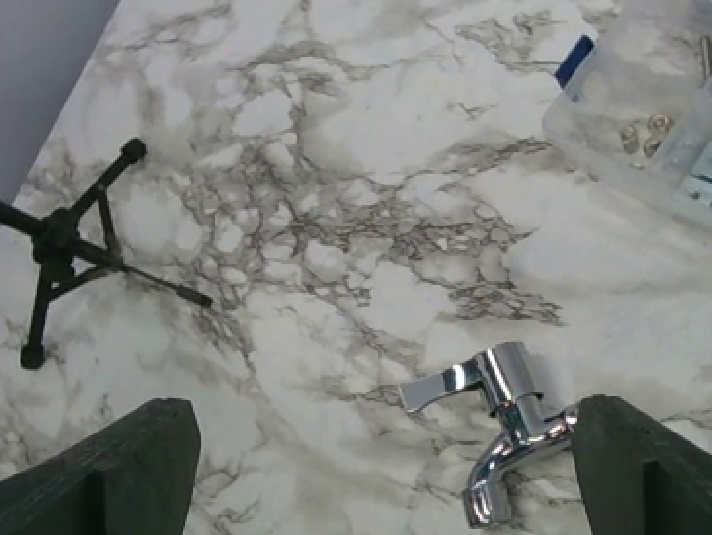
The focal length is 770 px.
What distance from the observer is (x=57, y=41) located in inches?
30.55

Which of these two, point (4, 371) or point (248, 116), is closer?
point (248, 116)

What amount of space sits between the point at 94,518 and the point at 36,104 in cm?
75.0

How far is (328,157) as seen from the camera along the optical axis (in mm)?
522

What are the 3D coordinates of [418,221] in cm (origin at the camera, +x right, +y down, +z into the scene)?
(3.8, -2.7, 45.9)

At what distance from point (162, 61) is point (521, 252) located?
1.328 ft

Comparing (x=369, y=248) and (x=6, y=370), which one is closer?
(x=369, y=248)

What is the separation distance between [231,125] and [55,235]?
0.491 ft

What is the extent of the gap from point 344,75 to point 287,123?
2.09 inches

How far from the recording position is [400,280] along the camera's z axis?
0.451m

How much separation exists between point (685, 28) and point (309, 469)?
31.3 cm

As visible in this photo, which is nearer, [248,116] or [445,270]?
[445,270]

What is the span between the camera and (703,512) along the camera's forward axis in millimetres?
81

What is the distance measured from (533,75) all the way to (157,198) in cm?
30.9

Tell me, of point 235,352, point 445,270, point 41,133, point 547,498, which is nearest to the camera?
point 547,498

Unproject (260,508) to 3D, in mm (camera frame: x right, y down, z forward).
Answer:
(-56, 141, 445)

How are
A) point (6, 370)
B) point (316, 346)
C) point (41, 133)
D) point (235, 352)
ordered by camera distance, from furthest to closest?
point (41, 133), point (6, 370), point (235, 352), point (316, 346)

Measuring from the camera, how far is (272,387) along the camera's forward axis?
1.558 ft

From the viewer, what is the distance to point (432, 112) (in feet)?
1.593

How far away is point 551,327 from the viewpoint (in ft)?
1.265

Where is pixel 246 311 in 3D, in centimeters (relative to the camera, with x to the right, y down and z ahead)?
(-7.1, 2.9, 51.1)

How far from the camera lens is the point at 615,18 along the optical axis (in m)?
0.435

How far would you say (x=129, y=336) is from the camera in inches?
22.37
